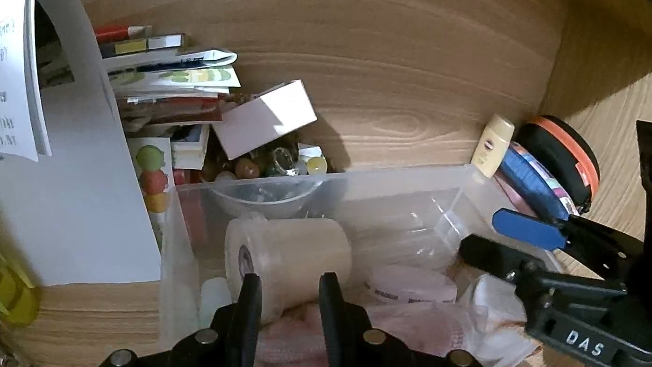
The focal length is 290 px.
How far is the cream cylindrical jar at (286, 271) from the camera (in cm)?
17.2
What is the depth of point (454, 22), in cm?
23.0
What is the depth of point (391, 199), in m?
0.23
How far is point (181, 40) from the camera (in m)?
0.16
